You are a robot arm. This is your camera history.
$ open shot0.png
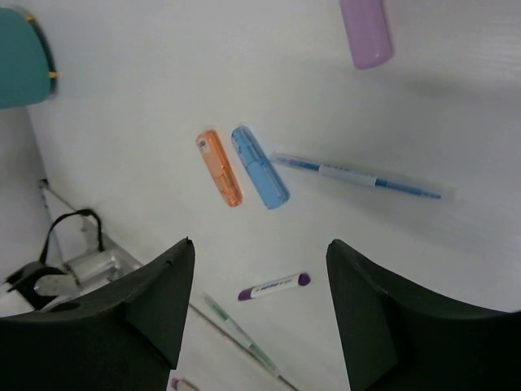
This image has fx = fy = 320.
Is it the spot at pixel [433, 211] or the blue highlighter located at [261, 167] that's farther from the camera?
The blue highlighter located at [261, 167] lies farther out.
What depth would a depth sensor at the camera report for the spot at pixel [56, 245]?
I'd estimate 907 millimeters.
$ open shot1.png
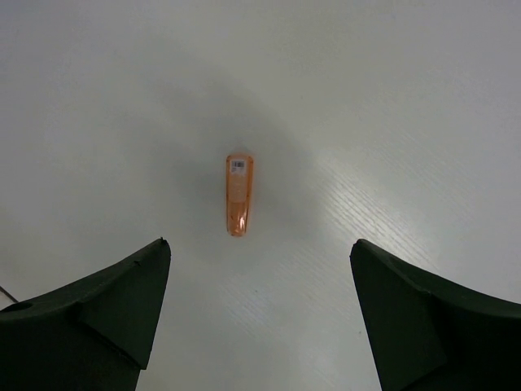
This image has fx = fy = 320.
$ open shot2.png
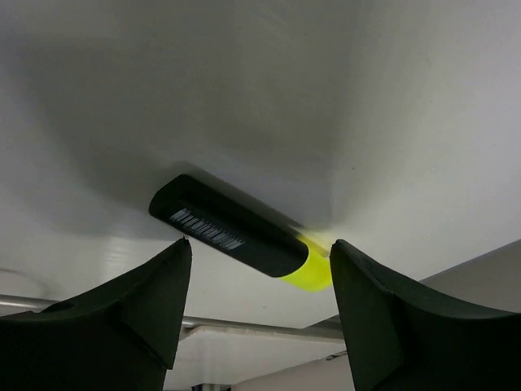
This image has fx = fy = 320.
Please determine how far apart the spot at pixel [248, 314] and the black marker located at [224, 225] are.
155 millimeters
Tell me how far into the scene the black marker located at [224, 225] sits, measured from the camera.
That's 125 millimeters.
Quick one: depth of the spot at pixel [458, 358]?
55 millimeters from the camera.
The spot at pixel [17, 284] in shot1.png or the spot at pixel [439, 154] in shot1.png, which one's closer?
Closer: the spot at pixel [439, 154] in shot1.png
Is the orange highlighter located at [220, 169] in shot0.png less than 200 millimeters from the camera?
no
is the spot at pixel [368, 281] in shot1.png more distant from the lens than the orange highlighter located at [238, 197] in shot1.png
no
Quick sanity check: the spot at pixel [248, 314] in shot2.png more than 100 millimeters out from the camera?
yes
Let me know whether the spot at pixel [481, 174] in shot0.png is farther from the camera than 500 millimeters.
no
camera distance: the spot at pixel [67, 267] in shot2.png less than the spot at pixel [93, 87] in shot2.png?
no
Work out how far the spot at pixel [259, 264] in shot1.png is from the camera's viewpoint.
Roughly 341 millimeters.
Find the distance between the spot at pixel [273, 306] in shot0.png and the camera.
Around 381 millimeters.
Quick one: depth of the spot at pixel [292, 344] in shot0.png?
Depth: 386 millimeters.
